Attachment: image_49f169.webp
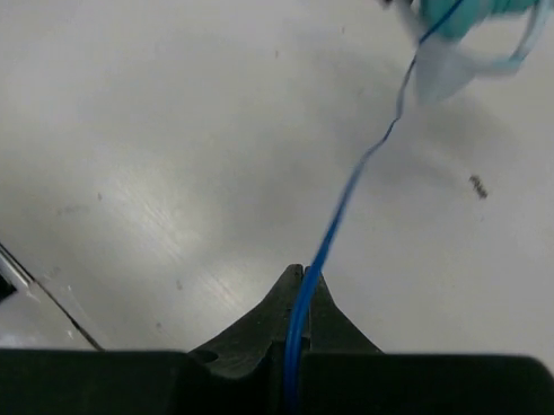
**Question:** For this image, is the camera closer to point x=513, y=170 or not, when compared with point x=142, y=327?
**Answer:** no

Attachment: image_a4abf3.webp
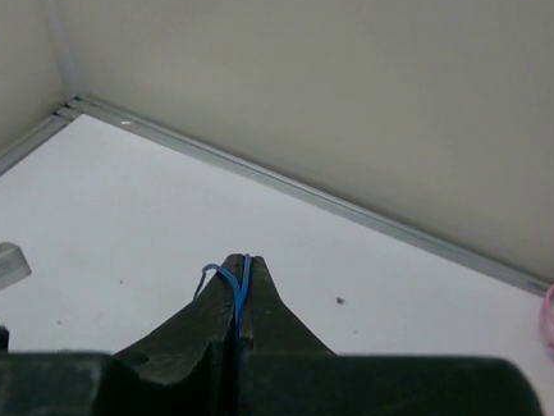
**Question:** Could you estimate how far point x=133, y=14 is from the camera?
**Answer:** about 78.5 cm

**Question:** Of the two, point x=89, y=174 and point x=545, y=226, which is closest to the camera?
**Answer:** point x=545, y=226

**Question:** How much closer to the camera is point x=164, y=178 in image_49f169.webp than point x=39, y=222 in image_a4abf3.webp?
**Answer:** 28.0 cm

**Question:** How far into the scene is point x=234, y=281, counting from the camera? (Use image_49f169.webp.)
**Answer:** about 42.7 cm

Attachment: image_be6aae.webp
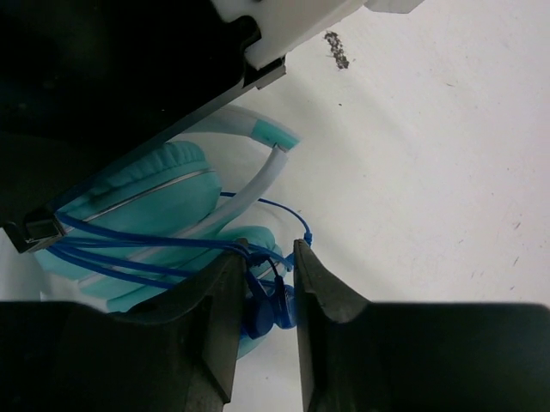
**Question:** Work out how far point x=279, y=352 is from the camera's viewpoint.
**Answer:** about 24.6 cm

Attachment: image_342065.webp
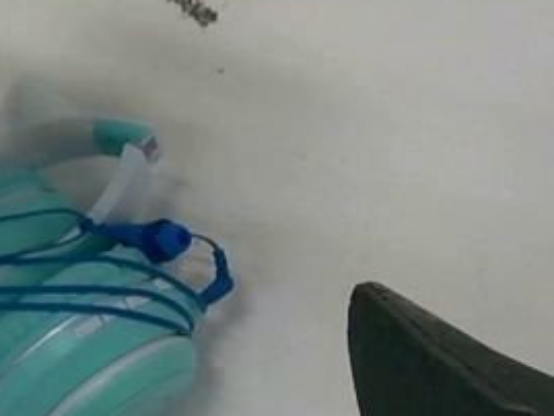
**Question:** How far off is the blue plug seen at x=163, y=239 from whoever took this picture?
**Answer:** about 29.2 cm

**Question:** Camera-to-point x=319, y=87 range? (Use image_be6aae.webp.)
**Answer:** about 24.3 cm

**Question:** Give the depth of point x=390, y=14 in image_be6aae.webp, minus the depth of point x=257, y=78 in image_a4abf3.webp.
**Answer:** -48.9 cm

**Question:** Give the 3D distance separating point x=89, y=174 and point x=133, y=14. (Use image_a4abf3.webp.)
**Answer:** about 26.6 cm

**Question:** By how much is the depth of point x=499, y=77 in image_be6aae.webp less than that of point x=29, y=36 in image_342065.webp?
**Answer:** 7.4 cm

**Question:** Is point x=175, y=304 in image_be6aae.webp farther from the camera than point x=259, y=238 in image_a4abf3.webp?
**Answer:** no

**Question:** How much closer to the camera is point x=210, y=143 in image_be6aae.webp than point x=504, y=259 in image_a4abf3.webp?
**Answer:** 53.9 cm

